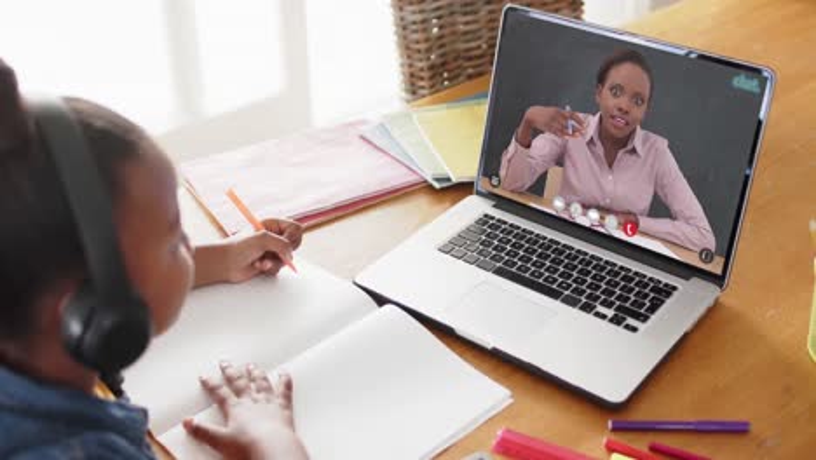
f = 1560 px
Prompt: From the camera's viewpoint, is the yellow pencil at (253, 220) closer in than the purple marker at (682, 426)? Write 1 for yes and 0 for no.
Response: 0

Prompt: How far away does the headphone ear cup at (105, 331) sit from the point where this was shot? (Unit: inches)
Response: About 47.5 inches

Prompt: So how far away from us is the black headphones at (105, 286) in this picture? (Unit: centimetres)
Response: About 118.8 centimetres

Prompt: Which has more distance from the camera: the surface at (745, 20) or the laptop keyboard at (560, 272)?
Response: The surface at (745, 20)

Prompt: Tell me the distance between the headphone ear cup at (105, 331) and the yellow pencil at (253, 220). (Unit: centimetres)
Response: About 57.9 centimetres

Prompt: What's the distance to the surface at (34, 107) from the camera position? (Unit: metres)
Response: About 1.174 metres

